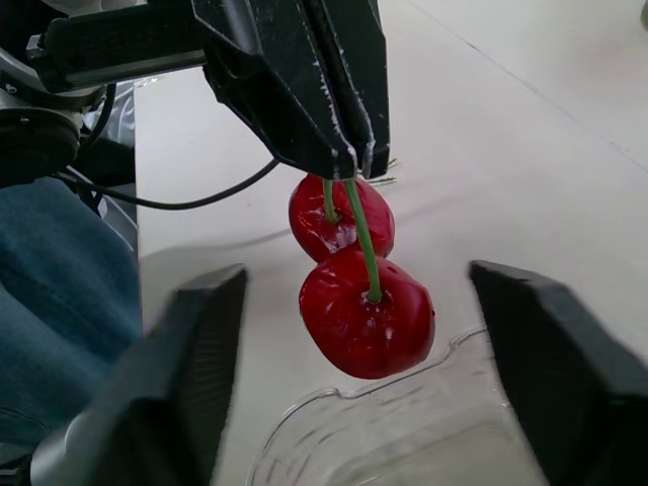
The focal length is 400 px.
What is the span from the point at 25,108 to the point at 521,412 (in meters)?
0.281

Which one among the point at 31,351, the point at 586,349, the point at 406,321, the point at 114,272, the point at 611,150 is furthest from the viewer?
the point at 114,272

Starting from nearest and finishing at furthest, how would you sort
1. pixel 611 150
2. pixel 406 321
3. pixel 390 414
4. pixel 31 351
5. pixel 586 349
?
pixel 586 349 < pixel 406 321 < pixel 390 414 < pixel 611 150 < pixel 31 351

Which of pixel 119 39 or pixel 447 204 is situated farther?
pixel 447 204

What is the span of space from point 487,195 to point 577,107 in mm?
130

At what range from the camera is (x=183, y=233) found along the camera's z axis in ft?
1.144

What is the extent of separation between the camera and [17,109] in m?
0.224

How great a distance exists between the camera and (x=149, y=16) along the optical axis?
11.0cm

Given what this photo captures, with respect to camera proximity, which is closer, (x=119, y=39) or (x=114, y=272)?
(x=119, y=39)

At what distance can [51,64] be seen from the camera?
11.0 cm

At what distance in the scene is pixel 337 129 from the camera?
6.9cm

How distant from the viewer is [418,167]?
0.334 meters

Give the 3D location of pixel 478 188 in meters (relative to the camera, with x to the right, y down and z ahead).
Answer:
(0.118, -0.044, 0.306)

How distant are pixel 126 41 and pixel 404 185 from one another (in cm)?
24.7

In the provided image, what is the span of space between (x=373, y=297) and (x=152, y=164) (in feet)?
1.310

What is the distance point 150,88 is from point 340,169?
21.55 inches

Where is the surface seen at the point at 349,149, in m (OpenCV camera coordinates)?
(0.004, -0.017, 0.069)

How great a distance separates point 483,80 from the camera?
0.390 meters

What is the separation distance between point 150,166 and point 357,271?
394 mm

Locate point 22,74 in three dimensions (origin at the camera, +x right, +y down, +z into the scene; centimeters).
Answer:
(-16.3, -9.2, 21.2)

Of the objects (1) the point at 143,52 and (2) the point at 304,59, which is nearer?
(2) the point at 304,59

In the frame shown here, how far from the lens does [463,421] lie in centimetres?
20.7

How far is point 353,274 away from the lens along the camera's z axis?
9.3 cm
